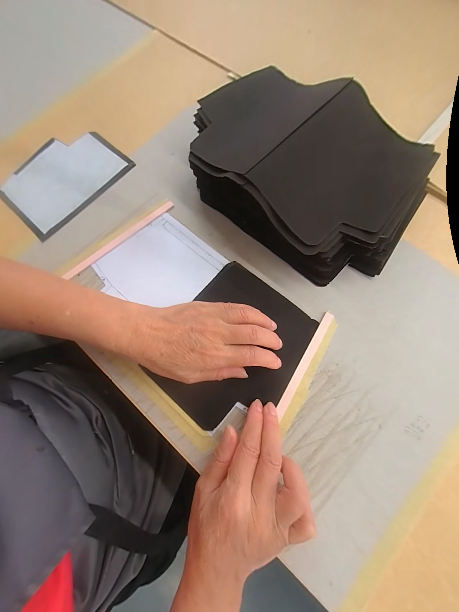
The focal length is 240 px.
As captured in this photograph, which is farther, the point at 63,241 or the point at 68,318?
the point at 63,241

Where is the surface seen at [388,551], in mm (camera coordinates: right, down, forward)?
(151, 233, 223)

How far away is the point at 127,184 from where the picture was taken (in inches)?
13.69

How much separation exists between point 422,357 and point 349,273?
0.124 m

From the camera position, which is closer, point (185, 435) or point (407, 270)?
point (185, 435)

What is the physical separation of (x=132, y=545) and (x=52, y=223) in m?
0.407

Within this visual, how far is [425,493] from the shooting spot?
234mm

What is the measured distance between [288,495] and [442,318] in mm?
261

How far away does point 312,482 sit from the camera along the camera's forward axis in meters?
0.238

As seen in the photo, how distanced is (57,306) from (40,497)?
0.158m

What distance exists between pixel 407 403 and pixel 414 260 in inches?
6.79

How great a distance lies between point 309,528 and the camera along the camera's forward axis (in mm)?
197

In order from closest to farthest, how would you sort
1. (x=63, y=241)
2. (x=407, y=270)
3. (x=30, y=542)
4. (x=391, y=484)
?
(x=30, y=542) → (x=391, y=484) → (x=407, y=270) → (x=63, y=241)

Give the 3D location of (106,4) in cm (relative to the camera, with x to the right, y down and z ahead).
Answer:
(-24.2, -59.1, 46.3)

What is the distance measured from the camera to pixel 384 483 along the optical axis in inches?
9.33

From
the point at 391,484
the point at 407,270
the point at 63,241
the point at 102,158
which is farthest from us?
the point at 102,158

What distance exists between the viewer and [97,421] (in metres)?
0.308

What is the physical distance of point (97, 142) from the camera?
0.366 m

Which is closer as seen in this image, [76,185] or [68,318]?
[68,318]

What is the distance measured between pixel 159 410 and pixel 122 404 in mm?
115

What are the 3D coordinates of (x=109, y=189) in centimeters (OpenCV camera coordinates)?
(-17.6, -17.0, 34.4)

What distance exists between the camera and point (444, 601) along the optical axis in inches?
8.38

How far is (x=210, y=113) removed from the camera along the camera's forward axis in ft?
0.991
